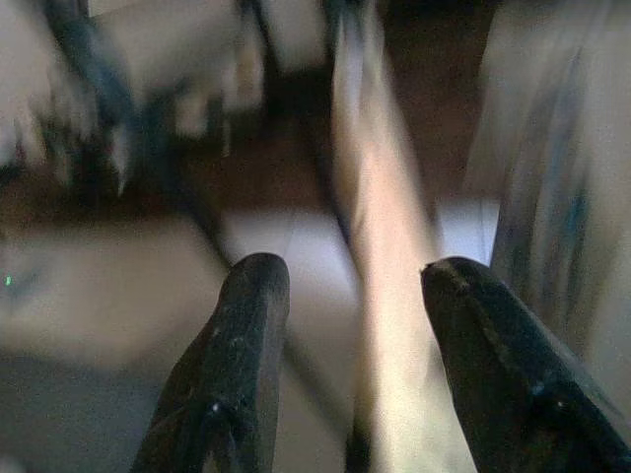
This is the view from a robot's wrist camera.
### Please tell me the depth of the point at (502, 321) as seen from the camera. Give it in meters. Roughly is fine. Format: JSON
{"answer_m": 0.07}

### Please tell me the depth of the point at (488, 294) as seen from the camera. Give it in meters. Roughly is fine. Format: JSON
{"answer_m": 0.08}

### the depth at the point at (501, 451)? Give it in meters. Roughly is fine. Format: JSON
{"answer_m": 0.06}

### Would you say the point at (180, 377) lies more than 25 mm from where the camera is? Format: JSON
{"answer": true}

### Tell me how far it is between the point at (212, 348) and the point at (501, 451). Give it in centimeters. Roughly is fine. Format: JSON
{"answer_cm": 5}

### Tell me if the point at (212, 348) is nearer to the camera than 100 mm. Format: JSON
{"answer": true}

